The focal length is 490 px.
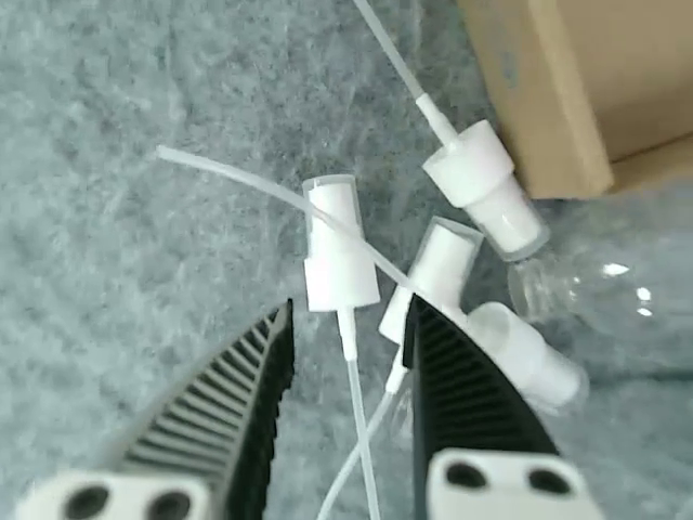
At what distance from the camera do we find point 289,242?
15.9 centimetres

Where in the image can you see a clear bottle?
(591,287)

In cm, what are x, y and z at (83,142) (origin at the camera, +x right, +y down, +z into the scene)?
(-8.4, -4.0, 15.7)

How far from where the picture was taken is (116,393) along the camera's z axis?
0.17 meters

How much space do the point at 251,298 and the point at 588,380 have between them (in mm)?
113

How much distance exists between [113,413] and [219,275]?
0.202 ft

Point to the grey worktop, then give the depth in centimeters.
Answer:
[129,163], 15.8 centimeters

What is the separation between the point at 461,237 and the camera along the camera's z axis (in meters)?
0.14

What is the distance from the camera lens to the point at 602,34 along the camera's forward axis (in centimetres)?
14.8

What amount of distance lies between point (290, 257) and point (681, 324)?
4.99 inches

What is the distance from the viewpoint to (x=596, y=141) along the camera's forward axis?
0.342 feet

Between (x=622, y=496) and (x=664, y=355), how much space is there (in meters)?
0.05

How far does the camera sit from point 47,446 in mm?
172

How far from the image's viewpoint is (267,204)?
158 millimetres

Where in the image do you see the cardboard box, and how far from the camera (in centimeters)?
(541, 108), 11.4 centimeters

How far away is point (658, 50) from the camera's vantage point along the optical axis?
5.83 inches

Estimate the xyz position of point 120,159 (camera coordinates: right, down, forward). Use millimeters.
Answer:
(-72, -34, 158)
